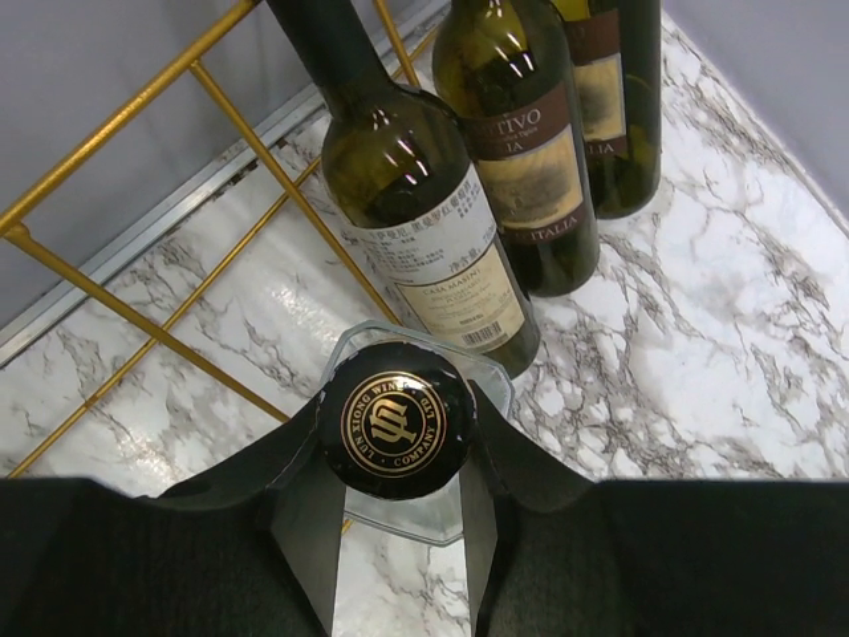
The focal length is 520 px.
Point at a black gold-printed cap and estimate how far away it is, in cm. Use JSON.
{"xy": [395, 405], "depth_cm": 10.5}
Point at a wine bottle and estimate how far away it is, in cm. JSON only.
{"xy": [612, 33], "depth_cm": 28.8}
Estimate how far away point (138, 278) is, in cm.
36.6
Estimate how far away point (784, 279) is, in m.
0.49
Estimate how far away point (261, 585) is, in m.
0.07
